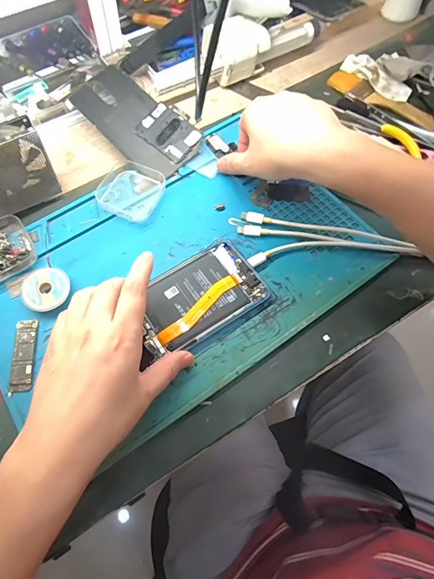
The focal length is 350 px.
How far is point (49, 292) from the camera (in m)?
0.328
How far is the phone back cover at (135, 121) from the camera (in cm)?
41.0
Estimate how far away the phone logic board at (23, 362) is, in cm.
31.2
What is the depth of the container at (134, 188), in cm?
37.7
